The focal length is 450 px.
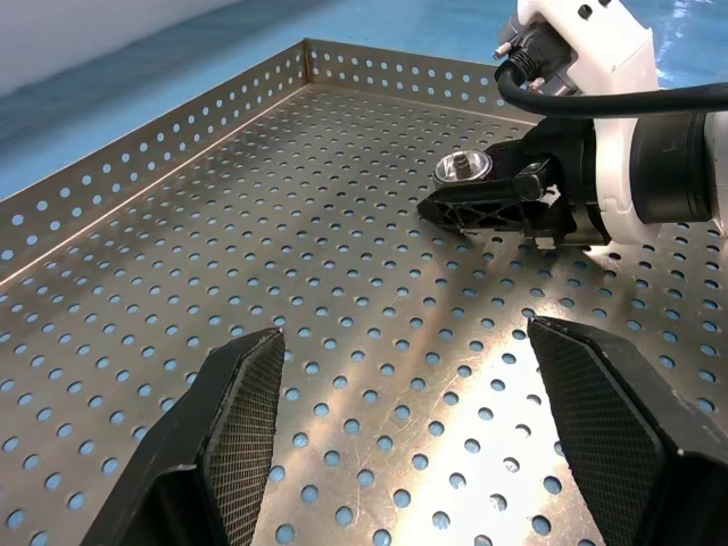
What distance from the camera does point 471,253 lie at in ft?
0.831

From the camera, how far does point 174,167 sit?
12.76 inches

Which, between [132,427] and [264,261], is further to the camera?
[264,261]

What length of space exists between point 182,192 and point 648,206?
275 millimetres

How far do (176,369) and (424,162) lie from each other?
8.38 inches

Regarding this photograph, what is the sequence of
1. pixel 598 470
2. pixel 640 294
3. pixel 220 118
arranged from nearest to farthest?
pixel 598 470 → pixel 640 294 → pixel 220 118

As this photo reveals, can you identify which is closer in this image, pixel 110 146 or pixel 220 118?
pixel 110 146

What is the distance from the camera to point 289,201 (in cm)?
29.3

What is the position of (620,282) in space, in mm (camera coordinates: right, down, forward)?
(133, 4, 232)

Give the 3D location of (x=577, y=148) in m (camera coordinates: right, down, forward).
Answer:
(0.091, -0.054, 0.190)

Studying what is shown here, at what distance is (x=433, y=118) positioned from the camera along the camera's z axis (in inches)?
14.29

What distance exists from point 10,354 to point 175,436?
0.209 meters

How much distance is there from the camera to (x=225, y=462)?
0.219ft

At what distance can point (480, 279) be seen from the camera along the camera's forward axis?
240 mm

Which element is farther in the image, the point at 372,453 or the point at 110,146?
the point at 110,146

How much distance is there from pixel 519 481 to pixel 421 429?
0.134ft

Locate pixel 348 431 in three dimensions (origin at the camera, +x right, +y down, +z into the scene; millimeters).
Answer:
(-7, 64, 184)

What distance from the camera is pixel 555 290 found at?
23.1 cm

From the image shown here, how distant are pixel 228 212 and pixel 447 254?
14.2 cm

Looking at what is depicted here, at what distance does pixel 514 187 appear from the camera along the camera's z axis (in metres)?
0.211

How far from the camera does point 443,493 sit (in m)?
0.165

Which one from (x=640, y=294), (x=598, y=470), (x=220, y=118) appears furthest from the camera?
(x=220, y=118)

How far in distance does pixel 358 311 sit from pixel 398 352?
3.2 cm
